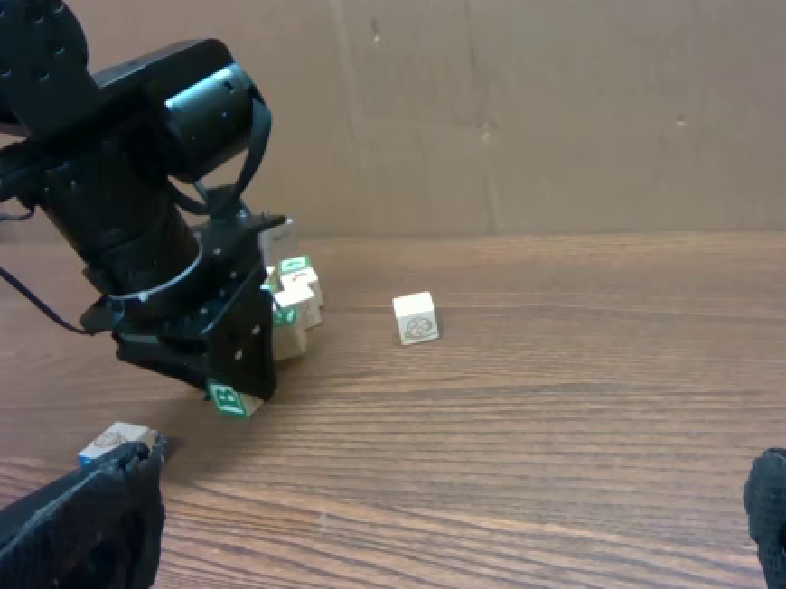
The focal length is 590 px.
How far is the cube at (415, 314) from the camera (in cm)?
47.0
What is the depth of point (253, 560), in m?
0.305
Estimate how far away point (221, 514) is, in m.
0.336
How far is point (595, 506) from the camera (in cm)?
30.8
